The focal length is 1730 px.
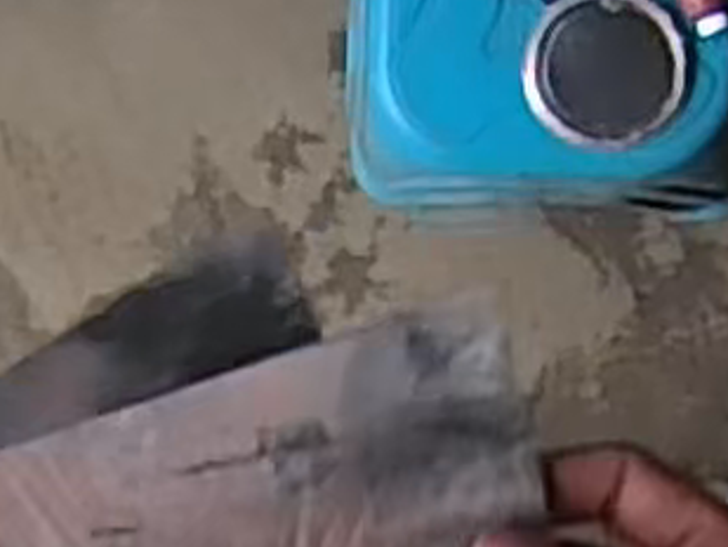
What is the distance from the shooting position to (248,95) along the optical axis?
1.275 metres

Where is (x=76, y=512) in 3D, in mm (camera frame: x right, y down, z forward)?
(-68, 56, 411)

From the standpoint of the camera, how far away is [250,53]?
127.3 cm

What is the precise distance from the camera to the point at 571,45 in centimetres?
103.6

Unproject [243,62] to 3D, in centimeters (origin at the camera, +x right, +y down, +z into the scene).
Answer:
(-8.9, -15.6, 127.4)

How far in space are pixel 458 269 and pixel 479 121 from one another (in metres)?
0.225

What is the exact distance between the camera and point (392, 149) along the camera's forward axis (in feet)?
3.521

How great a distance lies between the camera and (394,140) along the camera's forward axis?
1.066m

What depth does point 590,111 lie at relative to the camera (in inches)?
41.02

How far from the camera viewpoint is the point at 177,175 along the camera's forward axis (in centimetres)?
128.1

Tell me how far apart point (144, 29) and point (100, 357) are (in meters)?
0.870

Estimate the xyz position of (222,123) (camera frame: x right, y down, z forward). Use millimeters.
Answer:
(-105, -111, 1278)

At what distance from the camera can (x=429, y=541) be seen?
41.3 cm

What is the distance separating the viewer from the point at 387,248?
1.274m

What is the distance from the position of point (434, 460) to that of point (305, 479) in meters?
0.032

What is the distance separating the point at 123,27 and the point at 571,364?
1.357ft

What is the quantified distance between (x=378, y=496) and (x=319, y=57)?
0.874 m
